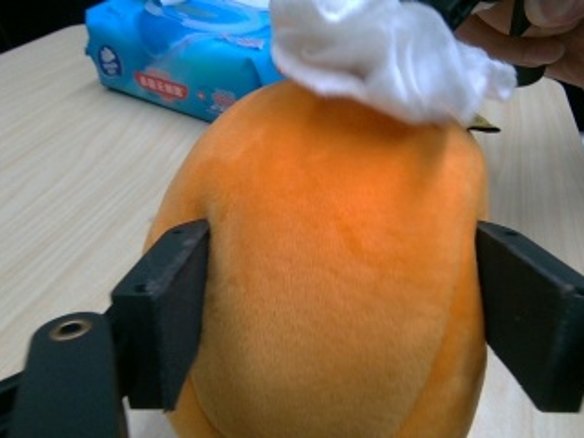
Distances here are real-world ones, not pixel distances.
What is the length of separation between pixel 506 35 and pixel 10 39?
5.275 feet

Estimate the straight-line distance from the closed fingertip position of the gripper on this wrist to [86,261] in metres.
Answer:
0.168

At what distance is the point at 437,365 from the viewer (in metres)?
0.074

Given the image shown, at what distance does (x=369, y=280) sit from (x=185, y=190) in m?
0.050

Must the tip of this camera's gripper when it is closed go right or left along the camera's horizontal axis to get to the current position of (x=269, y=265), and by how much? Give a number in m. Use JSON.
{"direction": "left", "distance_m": 0.017}

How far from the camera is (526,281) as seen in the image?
7.2cm

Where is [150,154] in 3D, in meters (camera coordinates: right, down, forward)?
(-0.106, -0.049, 0.301)

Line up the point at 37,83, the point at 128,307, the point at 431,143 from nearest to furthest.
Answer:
1. the point at 128,307
2. the point at 431,143
3. the point at 37,83

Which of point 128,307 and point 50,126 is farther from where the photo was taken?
point 50,126

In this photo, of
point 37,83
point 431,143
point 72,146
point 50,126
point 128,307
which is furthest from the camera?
point 37,83

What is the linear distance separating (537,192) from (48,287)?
0.300 meters

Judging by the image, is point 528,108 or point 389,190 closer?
point 389,190

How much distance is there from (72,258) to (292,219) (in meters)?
0.191

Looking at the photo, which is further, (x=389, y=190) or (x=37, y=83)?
(x=37, y=83)

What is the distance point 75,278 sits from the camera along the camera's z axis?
21.4 centimetres

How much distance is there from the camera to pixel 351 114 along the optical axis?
0.287ft

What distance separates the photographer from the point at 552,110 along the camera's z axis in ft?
1.121

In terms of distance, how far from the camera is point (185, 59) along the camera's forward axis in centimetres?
30.2

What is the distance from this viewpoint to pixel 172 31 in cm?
30.8

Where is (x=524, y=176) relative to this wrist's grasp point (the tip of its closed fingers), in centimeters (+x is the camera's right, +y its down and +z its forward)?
(15.0, -3.8, 15.9)

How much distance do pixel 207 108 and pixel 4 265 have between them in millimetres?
174

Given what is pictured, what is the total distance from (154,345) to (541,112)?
1.250 ft

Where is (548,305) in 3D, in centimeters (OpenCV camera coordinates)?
(4.4, 1.5, 6.7)

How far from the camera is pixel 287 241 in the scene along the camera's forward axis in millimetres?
79

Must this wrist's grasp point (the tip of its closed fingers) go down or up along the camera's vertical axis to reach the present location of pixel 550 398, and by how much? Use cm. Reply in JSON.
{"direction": "down", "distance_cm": 2.4}

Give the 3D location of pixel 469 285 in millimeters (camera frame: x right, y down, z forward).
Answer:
(37, 14, 80)

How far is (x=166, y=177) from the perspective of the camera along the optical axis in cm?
27.7
